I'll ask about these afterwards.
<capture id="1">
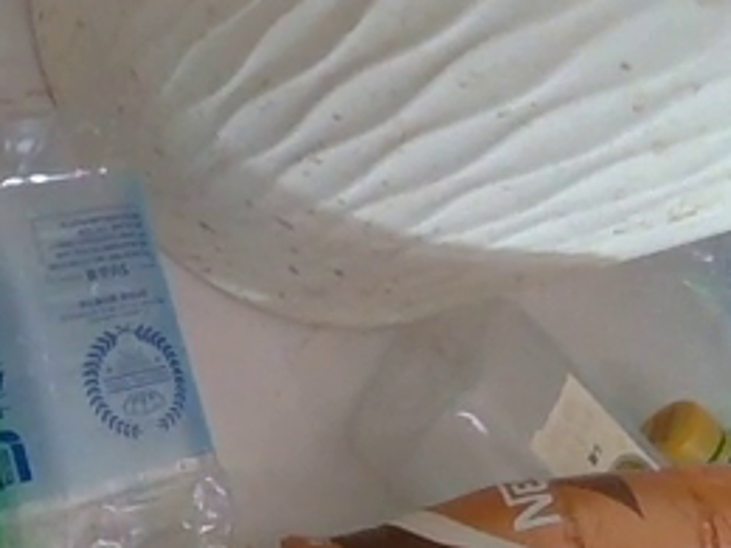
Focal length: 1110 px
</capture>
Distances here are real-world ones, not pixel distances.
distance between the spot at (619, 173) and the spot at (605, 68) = 3.4 cm
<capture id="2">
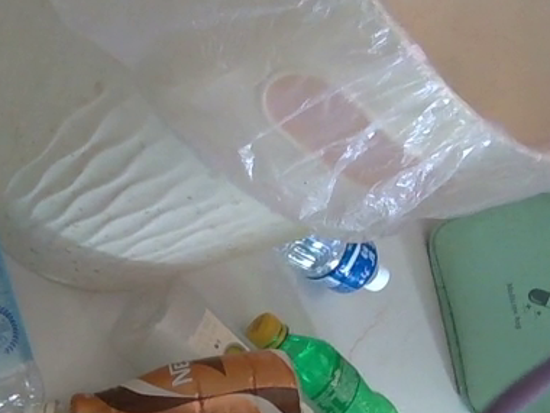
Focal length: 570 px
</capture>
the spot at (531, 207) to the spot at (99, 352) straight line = 51.2 cm
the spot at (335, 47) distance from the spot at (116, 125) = 10.5 cm
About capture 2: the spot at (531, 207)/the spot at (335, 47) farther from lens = the spot at (531, 207)
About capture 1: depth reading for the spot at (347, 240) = 30.3 cm
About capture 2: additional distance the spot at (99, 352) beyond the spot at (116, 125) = 14.7 cm
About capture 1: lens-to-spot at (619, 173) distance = 24.7 cm
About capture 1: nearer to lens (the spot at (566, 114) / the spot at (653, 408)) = the spot at (566, 114)
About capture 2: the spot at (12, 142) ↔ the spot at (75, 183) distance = 4.5 cm
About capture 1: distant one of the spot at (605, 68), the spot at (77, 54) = the spot at (77, 54)
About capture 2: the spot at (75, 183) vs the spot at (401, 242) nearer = the spot at (75, 183)
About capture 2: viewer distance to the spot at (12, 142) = 28.5 cm
